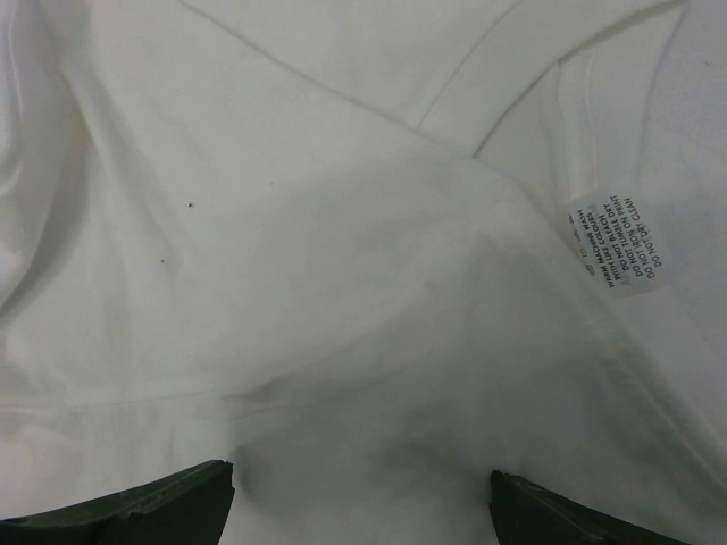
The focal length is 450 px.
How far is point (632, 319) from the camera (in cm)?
12.4
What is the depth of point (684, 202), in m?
0.13
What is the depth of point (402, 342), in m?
0.14
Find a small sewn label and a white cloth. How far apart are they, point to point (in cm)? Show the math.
Small sewn label: at (621, 249), depth ≈ 12.5 cm
White cloth: at (284, 283), depth ≈ 14.5 cm
Gap in the image plane ≈ 9.9 cm
Depth gap = 14.5 - 12.5 = 2.0 cm
Total distance = sqrt(gap in the image plane^2 + depth gap^2) = sqrt(9.9^2 + 2.0^2) = 10.1 cm
